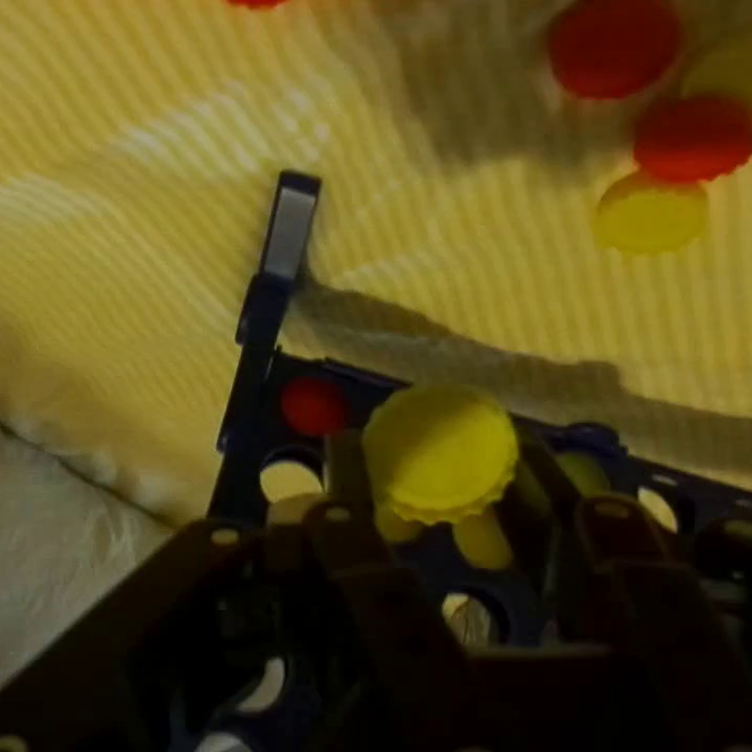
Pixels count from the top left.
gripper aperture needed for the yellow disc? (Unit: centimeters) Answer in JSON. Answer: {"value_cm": 3.0}
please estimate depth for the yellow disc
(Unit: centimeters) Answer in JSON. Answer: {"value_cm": 14.7}
